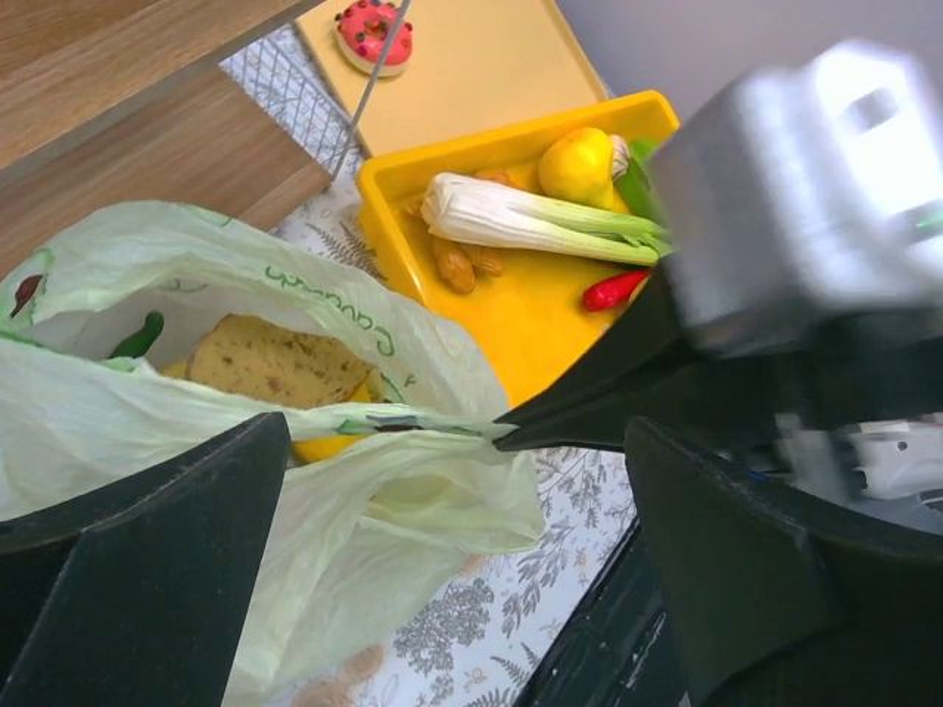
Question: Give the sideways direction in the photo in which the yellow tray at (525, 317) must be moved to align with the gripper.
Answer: left

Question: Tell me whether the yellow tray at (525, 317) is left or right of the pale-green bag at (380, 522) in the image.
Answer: right

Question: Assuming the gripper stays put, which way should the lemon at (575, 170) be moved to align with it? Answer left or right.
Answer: left

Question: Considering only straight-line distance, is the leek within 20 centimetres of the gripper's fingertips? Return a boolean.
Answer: false

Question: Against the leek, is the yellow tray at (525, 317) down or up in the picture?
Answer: down

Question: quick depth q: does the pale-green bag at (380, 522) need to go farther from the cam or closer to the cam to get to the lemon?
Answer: farther

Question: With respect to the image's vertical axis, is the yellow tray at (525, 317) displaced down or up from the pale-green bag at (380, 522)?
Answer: up

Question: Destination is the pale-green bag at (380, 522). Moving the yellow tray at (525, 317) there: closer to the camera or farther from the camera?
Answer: closer

